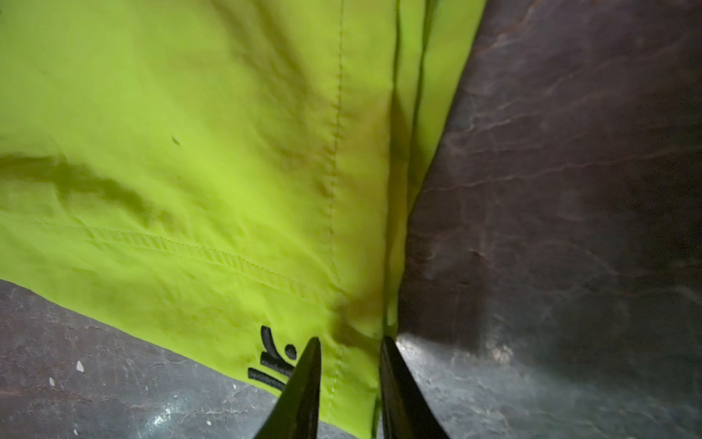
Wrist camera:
**Question:** What is the distance between the camera and the point at (638,337) in m? No need to be exact.
**Answer:** 0.08 metres.

**Question:** depth of the small black logo at (275,361)
I need it in m. No need to be exact.
**Answer:** It's about 0.13 metres away.

**Question:** What's the depth of the point at (375,241) in this frame in m? No need to be exact.
**Answer:** The point at (375,241) sits about 0.10 metres away.

